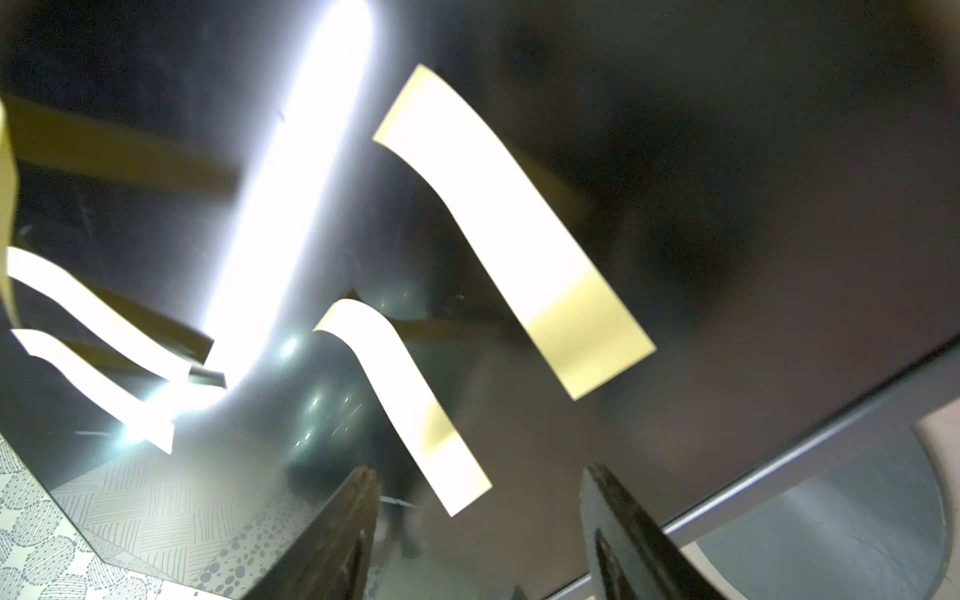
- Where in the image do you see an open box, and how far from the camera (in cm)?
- This photo doesn't show any open box.
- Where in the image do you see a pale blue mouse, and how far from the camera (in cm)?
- I'd need a view that shows the pale blue mouse, and this one doesn't.
